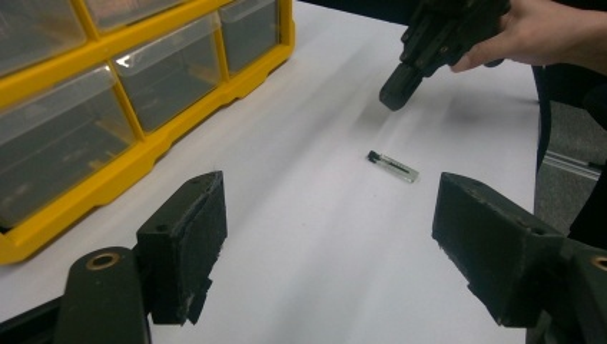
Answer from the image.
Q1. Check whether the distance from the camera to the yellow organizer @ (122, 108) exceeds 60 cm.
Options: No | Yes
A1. No

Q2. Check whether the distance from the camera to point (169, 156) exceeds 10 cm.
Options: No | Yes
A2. Yes

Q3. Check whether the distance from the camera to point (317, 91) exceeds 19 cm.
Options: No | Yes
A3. Yes

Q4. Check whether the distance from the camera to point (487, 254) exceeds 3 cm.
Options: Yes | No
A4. Yes

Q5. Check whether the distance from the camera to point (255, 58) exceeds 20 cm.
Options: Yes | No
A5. Yes

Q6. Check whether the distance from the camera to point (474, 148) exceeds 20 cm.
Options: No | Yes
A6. Yes

